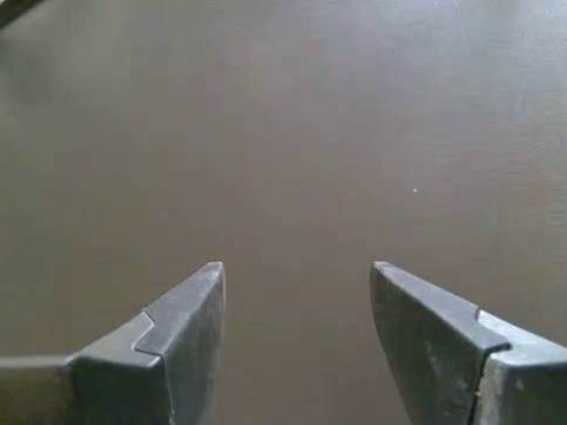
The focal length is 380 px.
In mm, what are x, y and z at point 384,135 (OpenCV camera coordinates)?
(54, -41, 208)

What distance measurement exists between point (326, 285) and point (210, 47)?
0.651ft

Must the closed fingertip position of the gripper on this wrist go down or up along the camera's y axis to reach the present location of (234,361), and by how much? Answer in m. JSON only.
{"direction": "down", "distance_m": 0.057}

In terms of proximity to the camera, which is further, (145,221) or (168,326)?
(145,221)

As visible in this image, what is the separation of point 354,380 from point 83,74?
32.7 centimetres

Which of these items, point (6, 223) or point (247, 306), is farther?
point (6, 223)

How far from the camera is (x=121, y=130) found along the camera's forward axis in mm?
285

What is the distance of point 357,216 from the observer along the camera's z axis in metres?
0.197

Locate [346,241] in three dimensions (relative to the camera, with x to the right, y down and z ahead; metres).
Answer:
(0.031, 0.014, 0.194)

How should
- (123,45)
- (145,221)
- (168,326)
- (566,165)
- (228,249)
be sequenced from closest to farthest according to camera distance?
1. (168,326)
2. (566,165)
3. (228,249)
4. (145,221)
5. (123,45)

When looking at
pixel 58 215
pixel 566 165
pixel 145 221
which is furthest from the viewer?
pixel 58 215

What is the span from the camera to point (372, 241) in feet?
0.622

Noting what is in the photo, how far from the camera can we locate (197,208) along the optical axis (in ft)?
0.765

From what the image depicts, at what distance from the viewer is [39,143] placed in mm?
317

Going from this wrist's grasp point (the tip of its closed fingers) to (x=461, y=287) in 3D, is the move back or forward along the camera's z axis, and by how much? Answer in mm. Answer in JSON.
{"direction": "forward", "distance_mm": 60}

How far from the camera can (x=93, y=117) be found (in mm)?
303

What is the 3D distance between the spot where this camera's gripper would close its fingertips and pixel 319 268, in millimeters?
86

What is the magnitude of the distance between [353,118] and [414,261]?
0.087 meters

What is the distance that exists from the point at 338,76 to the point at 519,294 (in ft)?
0.496

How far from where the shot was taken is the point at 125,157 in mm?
273

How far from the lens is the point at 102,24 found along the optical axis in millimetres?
351

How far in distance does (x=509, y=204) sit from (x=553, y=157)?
0.029 m

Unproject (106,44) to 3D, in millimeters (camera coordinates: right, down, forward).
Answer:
(-158, -150, 335)

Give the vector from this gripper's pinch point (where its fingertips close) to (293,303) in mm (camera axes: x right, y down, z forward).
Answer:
(-2, 27, 83)

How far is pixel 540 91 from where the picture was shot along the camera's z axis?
0.616 ft

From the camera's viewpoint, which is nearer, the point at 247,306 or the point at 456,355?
the point at 456,355

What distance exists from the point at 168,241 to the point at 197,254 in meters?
0.024
